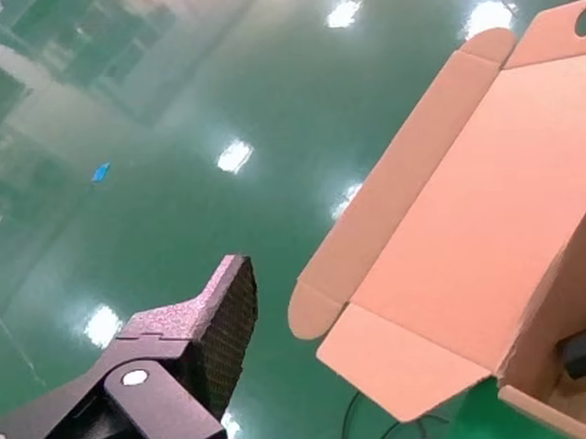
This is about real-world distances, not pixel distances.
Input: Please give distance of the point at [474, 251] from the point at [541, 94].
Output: 131 mm
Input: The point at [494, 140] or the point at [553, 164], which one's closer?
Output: the point at [553, 164]
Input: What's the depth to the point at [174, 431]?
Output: 98 mm
